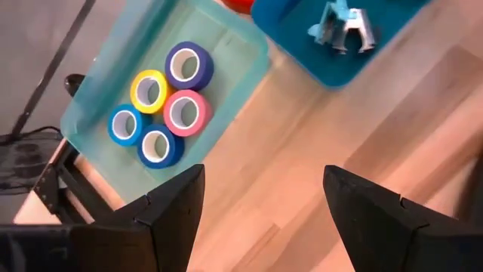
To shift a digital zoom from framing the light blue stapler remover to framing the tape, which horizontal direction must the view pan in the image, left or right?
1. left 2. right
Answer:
1.
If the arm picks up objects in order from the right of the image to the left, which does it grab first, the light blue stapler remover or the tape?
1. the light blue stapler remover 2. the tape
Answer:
1.
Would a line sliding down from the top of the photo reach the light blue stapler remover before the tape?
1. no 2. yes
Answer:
2.
